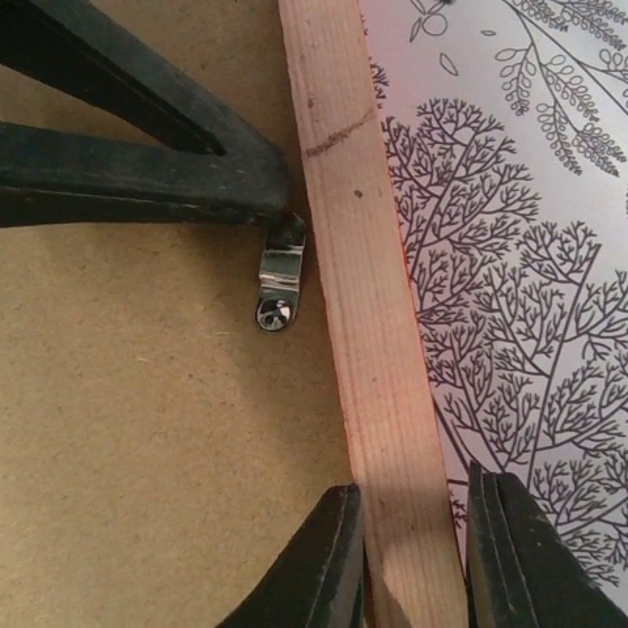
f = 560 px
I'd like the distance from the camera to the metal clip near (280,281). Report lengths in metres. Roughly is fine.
0.11 metres
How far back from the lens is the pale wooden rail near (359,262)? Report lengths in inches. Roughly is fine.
4 inches
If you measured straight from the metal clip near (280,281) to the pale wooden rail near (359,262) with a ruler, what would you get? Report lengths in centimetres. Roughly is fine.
2 centimetres
